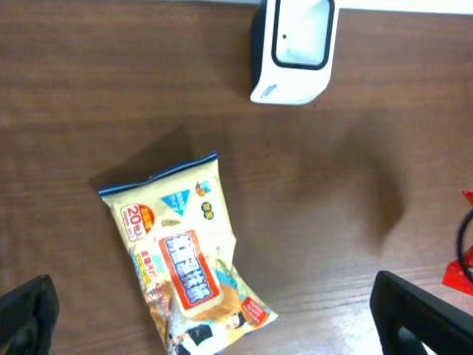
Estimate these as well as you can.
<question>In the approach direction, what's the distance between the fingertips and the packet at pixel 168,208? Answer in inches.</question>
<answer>9.1 inches</answer>
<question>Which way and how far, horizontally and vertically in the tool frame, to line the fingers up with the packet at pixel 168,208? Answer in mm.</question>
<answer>53 millimeters left / 113 millimeters down</answer>
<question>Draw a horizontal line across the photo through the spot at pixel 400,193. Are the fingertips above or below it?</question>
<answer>below</answer>
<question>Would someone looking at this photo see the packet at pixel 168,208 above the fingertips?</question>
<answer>yes</answer>
